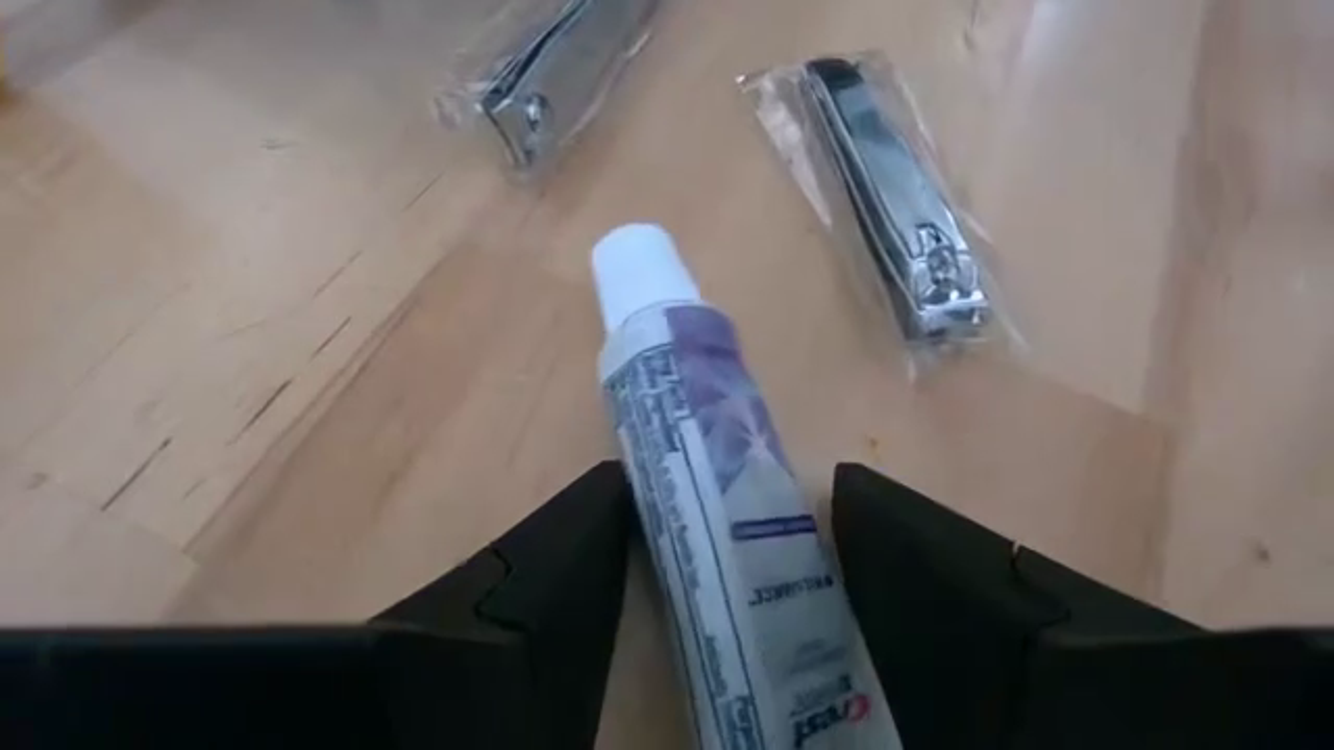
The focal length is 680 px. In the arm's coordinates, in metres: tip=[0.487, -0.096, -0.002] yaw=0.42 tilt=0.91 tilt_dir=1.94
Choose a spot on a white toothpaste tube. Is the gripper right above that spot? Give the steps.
White toothpaste tube: pixel (699, 436)
Going straight down, the gripper lands at: (735, 498)
Gap right in the picture ≈ -0.008 m
Gap up in the picture ≈ 0.002 m
Picture right, in the arm's axes = (cos(yaw), sin(yaw)) = (cos(0.42), sin(0.42)) = (0.913, 0.408)
Picture up, in the arm's axes = (-sin(yaw), cos(yaw)) = (-0.408, 0.913)
Move = gap right × picture right + gap up × picture up = -0.008 × (0.913, 0.408) + 0.002 × (-0.408, 0.913) = (-0.008, -0.001) m
New position = tip + move = (0.487, -0.096) + (-0.008, -0.001) = (0.479, -0.097) m
Length of the move = √((-0.008)² + (-0.001)²) = 0.008 m
Lined up (within 0.02 m)? 0.008 < 0.02, so yes
